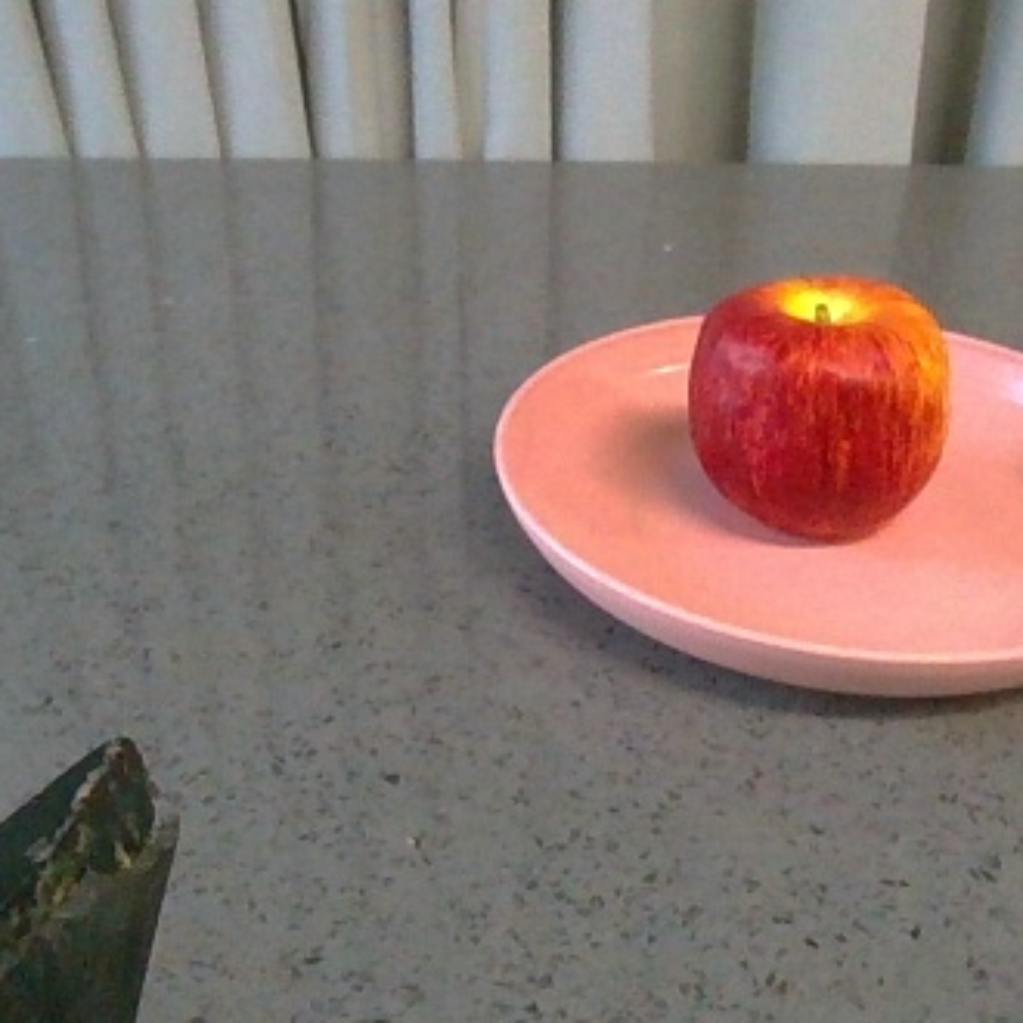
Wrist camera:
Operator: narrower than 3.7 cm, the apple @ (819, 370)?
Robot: Nope
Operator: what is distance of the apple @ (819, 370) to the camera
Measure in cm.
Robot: 30.9
